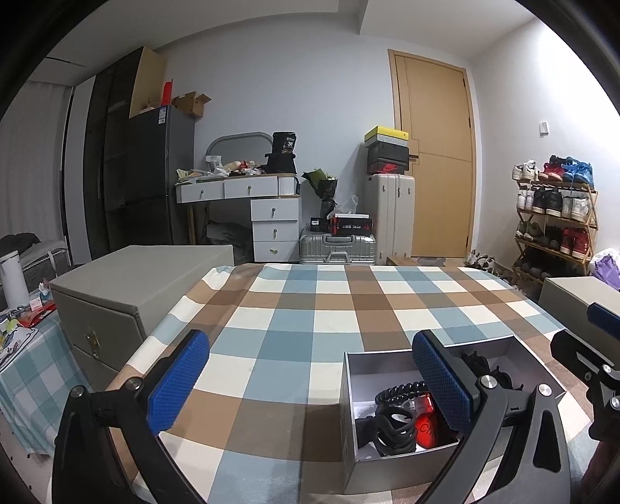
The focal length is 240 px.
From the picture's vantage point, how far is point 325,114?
1779 millimetres

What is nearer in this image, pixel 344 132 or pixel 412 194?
pixel 412 194

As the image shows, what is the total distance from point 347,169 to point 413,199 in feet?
2.260

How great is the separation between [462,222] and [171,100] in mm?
3140

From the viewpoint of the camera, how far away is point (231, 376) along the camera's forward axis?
0.226m

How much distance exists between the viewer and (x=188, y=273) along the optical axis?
0.401 meters

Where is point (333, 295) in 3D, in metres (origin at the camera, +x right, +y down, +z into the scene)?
(0.040, 0.054, 0.426)

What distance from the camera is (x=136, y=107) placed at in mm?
1378

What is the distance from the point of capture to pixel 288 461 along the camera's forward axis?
0.134 metres

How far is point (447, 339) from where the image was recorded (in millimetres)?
278

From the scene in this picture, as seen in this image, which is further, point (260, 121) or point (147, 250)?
point (260, 121)

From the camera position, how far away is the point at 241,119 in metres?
1.797

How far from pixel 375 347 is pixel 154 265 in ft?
1.503

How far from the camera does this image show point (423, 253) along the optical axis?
216.1 centimetres

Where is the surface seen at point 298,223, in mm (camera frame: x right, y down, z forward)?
(-84, -290, 1663)

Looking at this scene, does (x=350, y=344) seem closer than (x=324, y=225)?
Yes

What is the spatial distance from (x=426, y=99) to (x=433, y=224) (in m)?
1.263
